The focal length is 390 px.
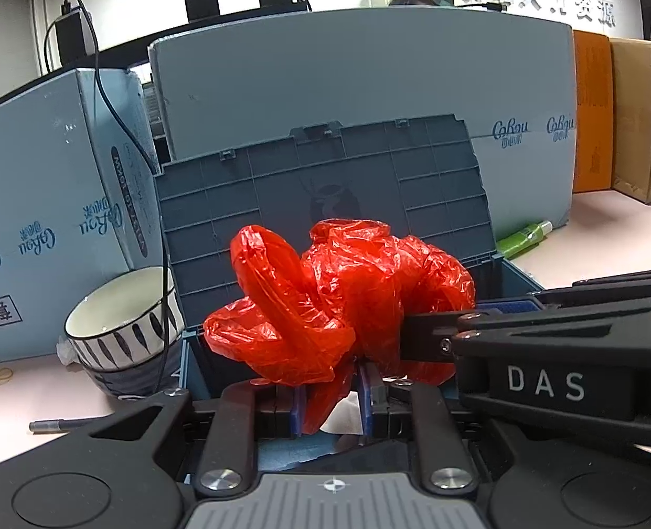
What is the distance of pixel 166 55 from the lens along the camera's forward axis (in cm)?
28.1

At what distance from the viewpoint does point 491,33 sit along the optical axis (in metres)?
0.336

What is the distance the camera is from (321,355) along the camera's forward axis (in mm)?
111

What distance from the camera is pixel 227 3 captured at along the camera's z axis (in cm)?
319.5

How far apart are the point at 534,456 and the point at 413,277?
0.096 m

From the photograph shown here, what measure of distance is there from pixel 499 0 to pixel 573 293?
4.899m

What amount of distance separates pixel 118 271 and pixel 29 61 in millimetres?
3921

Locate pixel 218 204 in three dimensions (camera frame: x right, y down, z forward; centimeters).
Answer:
(-6.4, -3.5, 22.6)

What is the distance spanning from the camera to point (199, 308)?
22.4 cm

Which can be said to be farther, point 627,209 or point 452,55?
point 627,209

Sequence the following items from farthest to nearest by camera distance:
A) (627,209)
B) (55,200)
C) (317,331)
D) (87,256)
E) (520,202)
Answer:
1. (627,209)
2. (520,202)
3. (87,256)
4. (55,200)
5. (317,331)

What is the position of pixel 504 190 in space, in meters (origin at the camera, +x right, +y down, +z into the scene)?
(0.208, -0.088, 0.420)

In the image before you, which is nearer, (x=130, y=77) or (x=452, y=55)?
(x=452, y=55)

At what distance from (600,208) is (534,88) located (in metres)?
0.271

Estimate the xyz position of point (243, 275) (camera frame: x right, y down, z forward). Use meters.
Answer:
(-0.022, 0.003, 0.103)

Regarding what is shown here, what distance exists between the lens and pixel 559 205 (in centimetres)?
45.7

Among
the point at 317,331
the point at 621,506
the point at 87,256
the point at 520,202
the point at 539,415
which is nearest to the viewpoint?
the point at 621,506

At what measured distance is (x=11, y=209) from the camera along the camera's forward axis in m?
0.300

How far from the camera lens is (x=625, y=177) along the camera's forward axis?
545mm

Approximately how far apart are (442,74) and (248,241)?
331mm

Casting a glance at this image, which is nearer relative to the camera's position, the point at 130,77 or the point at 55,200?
the point at 55,200

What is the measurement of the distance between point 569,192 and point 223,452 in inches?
21.31

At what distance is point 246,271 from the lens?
0.337ft
